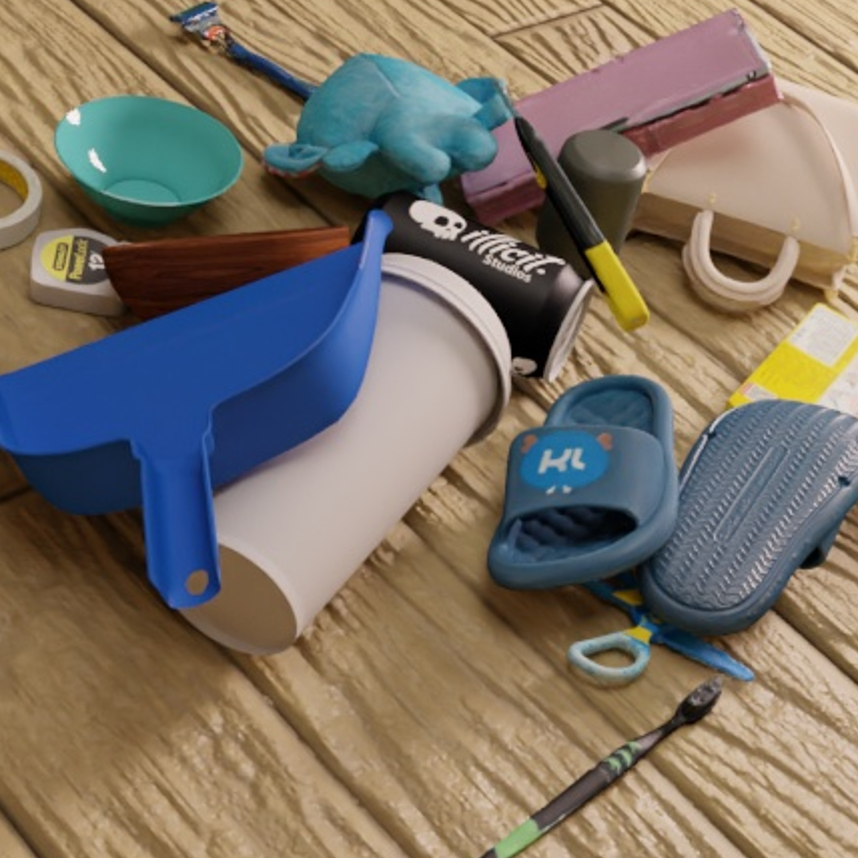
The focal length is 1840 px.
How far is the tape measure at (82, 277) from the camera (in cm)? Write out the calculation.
Edge pixels: (29, 294), (119, 294)
Actual span across the line of sight ≈ 5.6 cm
Apparent span = 119 - 29 = 90 px
Distance from the camera = focal length * actual span / apparent span = 1840 * 5.6 / 90 = 114.5 cm
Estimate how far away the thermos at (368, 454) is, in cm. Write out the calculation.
Edge pixels: (470, 285), (219, 644)
Actual span across the line of sight ≈ 23.7 cm
Apparent span = sqrt((470 - 219)^2 + (644 - 285)^2) = 438 px
Distance from the camera = focal length * actual span / apparent span = 1840 * 23.7 / 438 = 99.6 cm
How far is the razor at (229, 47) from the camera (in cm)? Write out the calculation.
Edge pixels: (188, 7), (302, 101)
Actual span across the line of sight ≈ 11.0 cm
Apparent span = sqrt((302 - 188)^2 + (101 - 7)^2) = 148 px
Distance from the camera = focal length * actual span / apparent span = 1840 * 11.0 / 148 = 136.8 cm
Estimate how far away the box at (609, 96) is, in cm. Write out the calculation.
Edge pixels: (456, 183), (760, 48)
Actual span across the line of sight ≈ 23.5 cm
Apparent span = sqrt((760 - 456)^2 + (183 - 48)^2) = 333 px
Distance from the camera = focal length * actual span / apparent span = 1840 * 23.5 / 333 = 129.8 cm
